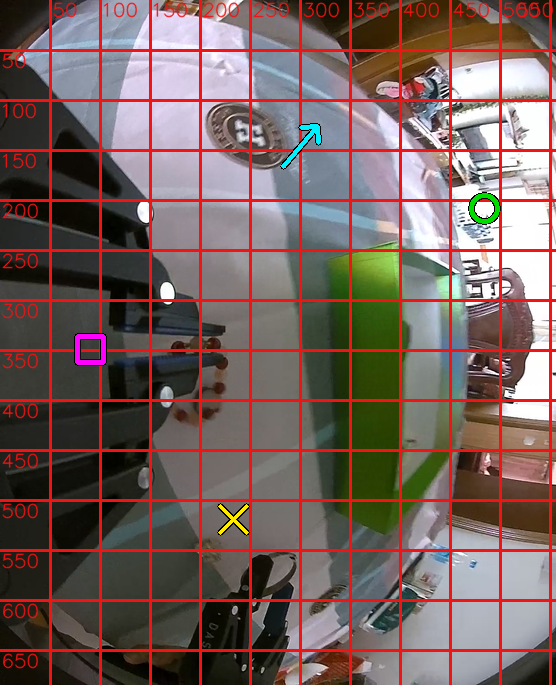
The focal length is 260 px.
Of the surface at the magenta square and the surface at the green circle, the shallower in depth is the surface at the magenta square.
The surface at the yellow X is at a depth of 175 mm.
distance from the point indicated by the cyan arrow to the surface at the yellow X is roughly 403 mm
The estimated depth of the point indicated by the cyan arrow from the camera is 226 mm.
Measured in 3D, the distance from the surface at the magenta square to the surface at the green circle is 5587 mm.
